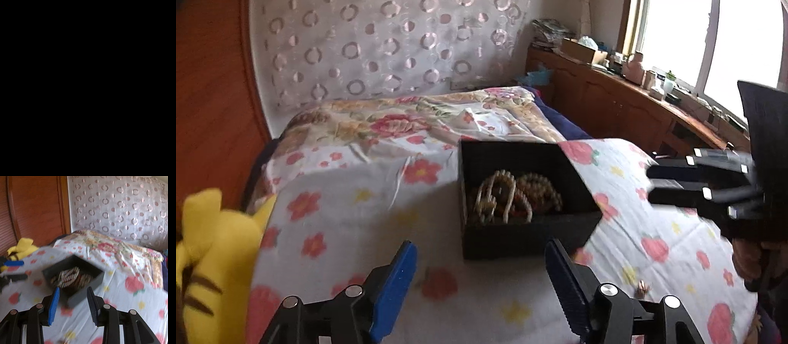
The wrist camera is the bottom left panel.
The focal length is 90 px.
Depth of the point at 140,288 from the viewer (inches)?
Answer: Maybe 9.8 in.
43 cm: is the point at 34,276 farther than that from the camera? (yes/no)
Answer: no
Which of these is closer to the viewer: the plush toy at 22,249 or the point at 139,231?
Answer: The plush toy at 22,249.
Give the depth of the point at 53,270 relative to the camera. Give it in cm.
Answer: Somewhere near 26.3 cm.
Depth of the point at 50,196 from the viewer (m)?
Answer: Around 0.864 m.
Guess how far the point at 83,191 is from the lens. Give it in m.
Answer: That's 1.611 m.
